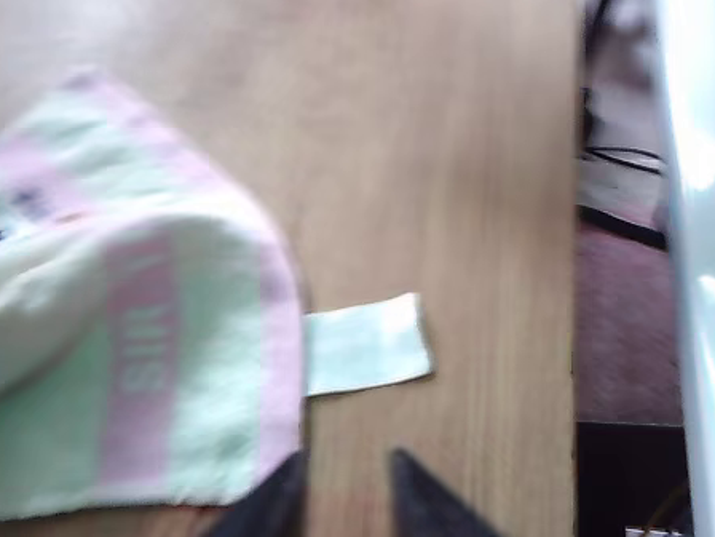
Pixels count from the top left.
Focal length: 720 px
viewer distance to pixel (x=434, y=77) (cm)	29.0
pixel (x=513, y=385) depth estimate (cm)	21.7
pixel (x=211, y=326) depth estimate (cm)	23.8
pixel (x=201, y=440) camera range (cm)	21.6
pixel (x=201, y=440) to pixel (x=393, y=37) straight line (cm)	18.3
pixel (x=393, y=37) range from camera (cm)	30.6
